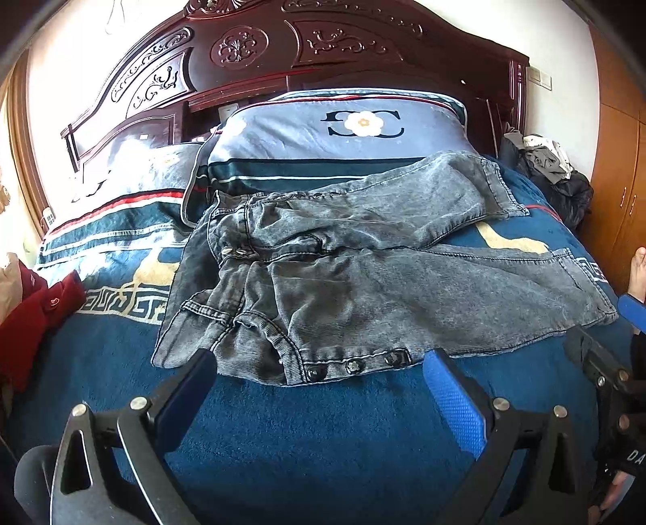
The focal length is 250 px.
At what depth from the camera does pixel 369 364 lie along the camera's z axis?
0.604 ft

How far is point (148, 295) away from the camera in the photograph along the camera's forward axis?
11.51 inches

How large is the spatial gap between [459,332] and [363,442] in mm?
144

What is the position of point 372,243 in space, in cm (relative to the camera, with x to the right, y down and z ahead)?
(7.3, -4.5, 32.9)

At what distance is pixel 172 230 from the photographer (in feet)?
1.263

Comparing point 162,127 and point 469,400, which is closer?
point 469,400

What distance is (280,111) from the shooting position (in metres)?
0.500

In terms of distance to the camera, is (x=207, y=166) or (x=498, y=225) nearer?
(x=498, y=225)

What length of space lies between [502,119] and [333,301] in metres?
0.895

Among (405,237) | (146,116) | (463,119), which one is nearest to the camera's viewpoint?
(405,237)

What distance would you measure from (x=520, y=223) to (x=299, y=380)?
1.550 ft

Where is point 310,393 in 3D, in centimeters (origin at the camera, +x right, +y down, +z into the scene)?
(-0.7, 9.6, 18.8)

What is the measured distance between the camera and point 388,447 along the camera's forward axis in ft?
0.478

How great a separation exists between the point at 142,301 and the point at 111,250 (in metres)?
0.267

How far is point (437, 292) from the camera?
26.8 cm

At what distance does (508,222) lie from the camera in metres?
0.356

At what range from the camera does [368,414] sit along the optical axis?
16.9 centimetres

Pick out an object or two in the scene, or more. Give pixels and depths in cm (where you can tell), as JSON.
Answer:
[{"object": "faded grey denim pants", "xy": [363, 283], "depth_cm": 29.0}, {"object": "red garment", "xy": [36, 311]}]
